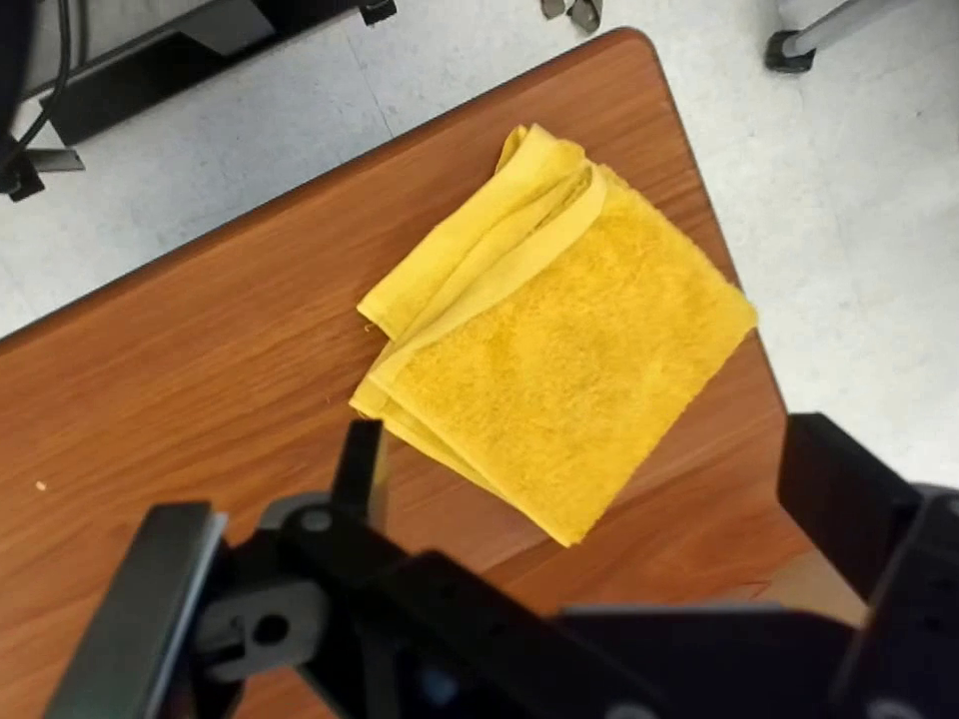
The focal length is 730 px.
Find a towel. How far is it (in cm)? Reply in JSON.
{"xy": [571, 350], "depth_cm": 41.1}
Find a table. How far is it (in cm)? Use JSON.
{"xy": [150, 379], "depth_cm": 39.9}
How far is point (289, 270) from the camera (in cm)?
39.1
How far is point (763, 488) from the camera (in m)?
0.458
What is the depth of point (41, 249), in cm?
104.4
